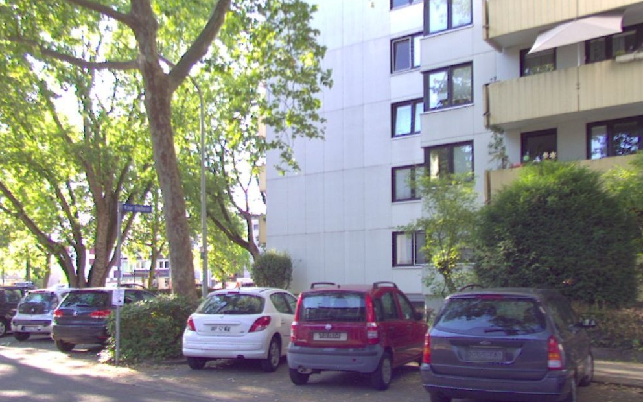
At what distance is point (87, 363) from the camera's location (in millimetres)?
14312

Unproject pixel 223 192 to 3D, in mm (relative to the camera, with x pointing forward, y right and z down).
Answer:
(50556, -7598, -569)

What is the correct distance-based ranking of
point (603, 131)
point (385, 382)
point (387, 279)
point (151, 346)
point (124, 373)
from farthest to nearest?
point (387, 279) > point (603, 131) > point (151, 346) > point (124, 373) > point (385, 382)

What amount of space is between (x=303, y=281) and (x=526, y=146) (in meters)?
12.5

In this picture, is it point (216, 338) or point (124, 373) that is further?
point (124, 373)

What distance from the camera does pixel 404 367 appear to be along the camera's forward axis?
10.0 meters

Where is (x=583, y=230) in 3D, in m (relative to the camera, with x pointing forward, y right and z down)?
(13.23, 5.29, 0.59)

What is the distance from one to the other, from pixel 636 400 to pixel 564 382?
3.49 m

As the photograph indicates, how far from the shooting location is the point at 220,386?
35.3ft

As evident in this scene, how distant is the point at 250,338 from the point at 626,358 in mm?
6778

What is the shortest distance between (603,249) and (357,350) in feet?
21.7

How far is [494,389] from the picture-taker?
22.4 ft

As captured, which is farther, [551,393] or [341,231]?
[341,231]

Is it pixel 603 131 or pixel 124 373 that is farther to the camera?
pixel 603 131

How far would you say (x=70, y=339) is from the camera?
46.1ft

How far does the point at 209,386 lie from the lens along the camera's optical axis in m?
10.8

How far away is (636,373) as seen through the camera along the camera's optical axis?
11389 millimetres

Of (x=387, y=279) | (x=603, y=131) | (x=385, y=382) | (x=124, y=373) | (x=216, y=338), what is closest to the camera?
(x=385, y=382)

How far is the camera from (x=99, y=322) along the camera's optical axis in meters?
14.2

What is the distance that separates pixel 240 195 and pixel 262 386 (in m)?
38.5

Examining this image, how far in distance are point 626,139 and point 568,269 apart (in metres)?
11.3

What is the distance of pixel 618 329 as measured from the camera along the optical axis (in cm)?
1181

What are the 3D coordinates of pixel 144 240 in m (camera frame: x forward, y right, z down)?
(58.80, -16.20, 3.55)
